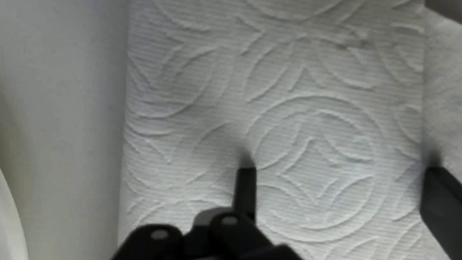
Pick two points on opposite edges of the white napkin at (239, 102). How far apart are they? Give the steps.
Real span ≈ 10.9 cm
Edge pixels: (127, 101), (420, 104)
Apparent span = √((420 - 127)² + (104 - 101)²) = 293 px
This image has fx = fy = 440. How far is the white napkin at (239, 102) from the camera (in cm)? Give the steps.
Depth = focal length · real span / apparent span = 440 · 10.9 / 293 = 16.4 cm
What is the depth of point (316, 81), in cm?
15.7
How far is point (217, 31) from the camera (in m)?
0.16
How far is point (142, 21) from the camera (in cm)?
16.4
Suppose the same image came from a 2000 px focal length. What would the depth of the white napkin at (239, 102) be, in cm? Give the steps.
Depth = focal length · real span / apparent span = 2000 · 10.9 / 293 = 74.4 cm
